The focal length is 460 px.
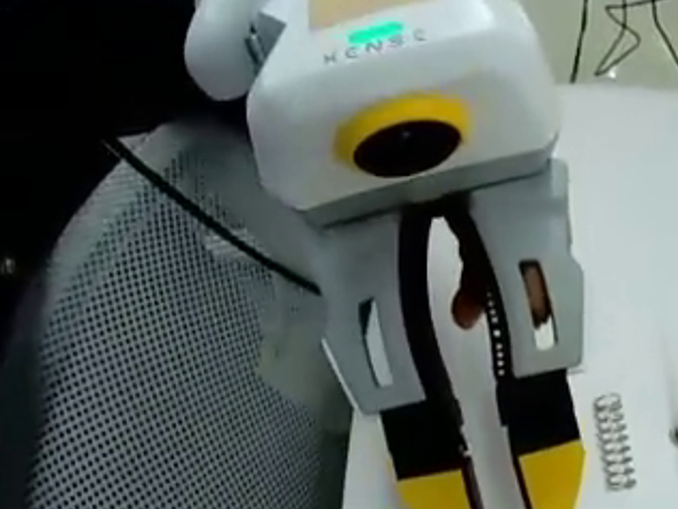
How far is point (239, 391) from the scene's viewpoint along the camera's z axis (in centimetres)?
24.1

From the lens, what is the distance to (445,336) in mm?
270

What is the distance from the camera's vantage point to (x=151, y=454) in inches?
7.35

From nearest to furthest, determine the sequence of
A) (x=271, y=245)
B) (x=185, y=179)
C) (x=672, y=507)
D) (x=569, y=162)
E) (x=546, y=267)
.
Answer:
(x=546, y=267) → (x=672, y=507) → (x=185, y=179) → (x=271, y=245) → (x=569, y=162)

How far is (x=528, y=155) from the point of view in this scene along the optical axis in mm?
104

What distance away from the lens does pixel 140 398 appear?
0.633 feet

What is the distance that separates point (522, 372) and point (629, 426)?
0.436 ft

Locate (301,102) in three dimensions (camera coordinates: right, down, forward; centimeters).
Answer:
(-0.8, -2.7, 7.9)

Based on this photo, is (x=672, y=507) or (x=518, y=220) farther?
(x=672, y=507)

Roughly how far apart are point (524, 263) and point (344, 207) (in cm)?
5.4

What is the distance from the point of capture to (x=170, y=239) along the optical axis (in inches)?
9.04

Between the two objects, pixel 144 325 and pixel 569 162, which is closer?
pixel 144 325

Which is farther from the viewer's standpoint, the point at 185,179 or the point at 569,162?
the point at 569,162

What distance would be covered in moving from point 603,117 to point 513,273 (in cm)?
37.8

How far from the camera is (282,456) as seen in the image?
248mm

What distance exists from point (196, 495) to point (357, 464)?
91mm

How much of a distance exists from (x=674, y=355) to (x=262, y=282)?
0.827ft

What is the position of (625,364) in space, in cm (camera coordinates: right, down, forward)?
(16.1, 6.0, 21.6)

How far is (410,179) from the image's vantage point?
0.11m

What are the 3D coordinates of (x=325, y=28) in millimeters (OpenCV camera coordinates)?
(-6, -42, 79)

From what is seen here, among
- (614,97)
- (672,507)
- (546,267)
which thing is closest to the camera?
(546,267)

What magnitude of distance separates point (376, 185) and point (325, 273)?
0.04 meters

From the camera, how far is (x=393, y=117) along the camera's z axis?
78mm
